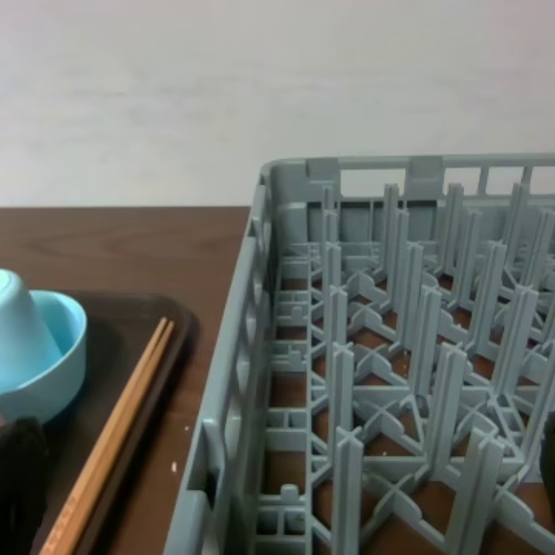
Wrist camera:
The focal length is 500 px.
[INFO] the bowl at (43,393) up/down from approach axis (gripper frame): Down by 5 in
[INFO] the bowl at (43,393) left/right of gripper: Left
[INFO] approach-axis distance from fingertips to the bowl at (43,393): 7 in
